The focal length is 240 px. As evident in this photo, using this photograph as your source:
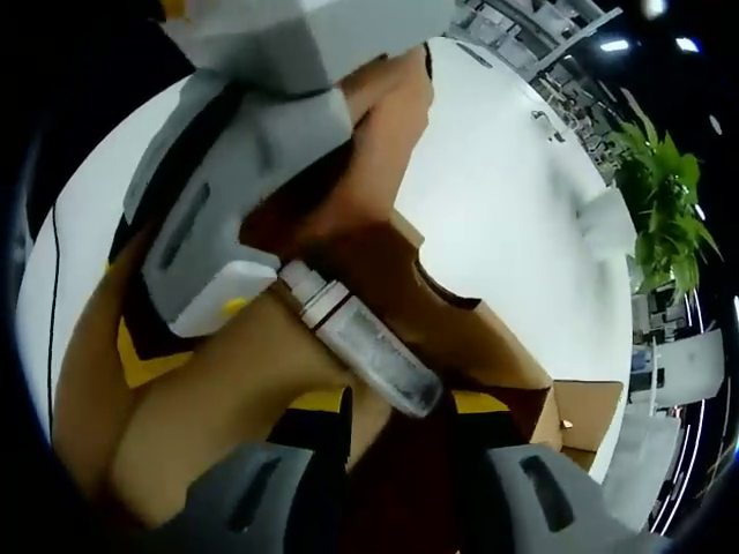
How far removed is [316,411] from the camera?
0.268 feet

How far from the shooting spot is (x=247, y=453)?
0.05 metres

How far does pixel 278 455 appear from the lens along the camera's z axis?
0.05 m

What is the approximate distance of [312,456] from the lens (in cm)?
5.7

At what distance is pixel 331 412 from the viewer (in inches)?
3.19
